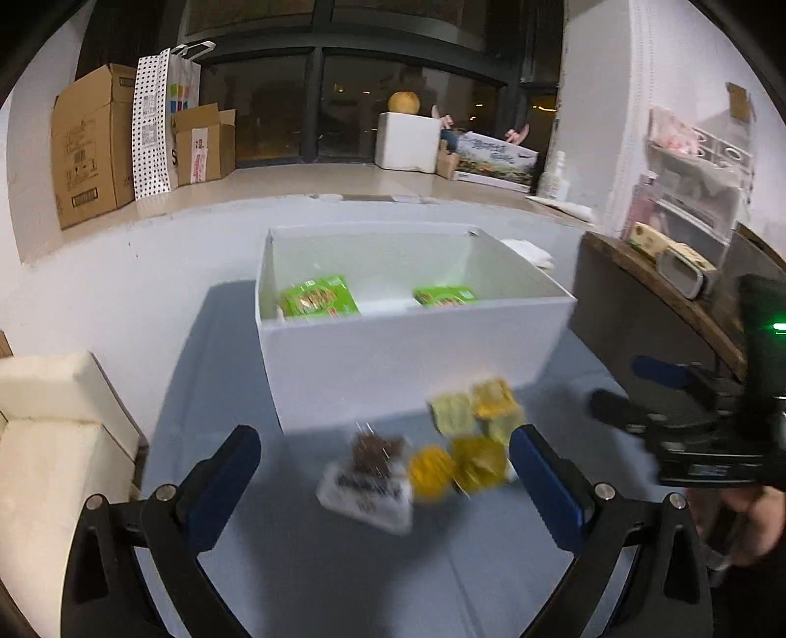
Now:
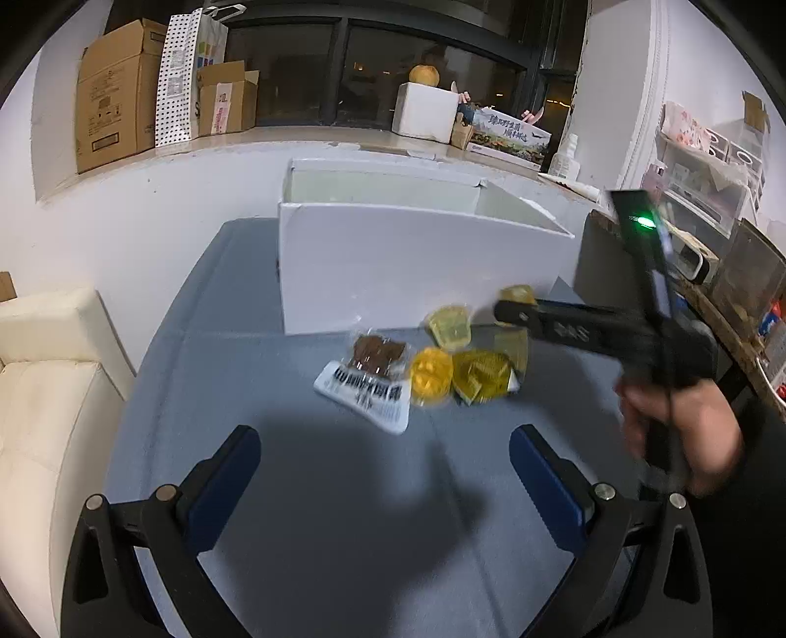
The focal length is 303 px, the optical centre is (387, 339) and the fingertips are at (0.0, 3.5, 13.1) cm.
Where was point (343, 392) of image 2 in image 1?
[345, 499]
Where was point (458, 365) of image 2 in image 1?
[457, 464]
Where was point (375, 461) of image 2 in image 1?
[378, 559]
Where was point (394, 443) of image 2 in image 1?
[398, 542]
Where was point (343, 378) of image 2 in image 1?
[343, 482]
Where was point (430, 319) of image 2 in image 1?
[428, 405]
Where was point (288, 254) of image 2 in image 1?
[273, 369]
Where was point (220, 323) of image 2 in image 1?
[216, 423]
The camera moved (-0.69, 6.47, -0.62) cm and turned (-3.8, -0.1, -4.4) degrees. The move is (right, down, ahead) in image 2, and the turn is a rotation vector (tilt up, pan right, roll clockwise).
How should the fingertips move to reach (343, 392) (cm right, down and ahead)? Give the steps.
Same point in image 1: (345, 499)
Lens distortion: too large to triangulate
Estimated depth ≈ 21.4 cm
Right of the camera = (x - centre x) × depth / focal length = (343 - 387) × 21.4 / 303 = -3.1 cm
Down from the camera = (y - centre y) × depth / focal length = (392 - 339) × 21.4 / 303 = 3.7 cm
Offset = (right, down, depth) - fingertips = (-3.1, 3.7, 21.4) - (0.0, 3.5, 13.1) = (-3.1, 0.2, 8.3) cm
Between the fingers? no
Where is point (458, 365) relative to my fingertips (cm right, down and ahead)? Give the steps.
Same point in image 1: (457, 464)
Lens distortion: too large to triangulate
Estimated depth ≈ 22.6 cm
Right of the camera = (x - centre x) × depth / focal length = (458 - 387) × 22.6 / 303 = 5.3 cm
Down from the camera = (y - centre y) × depth / focal length = (365 - 339) × 22.6 / 303 = 1.9 cm
Offset = (right, down, depth) - fingertips = (5.3, 1.9, 22.6) - (0.0, 3.5, 13.1) = (5.3, -1.6, 9.5) cm
Between the fingers? no
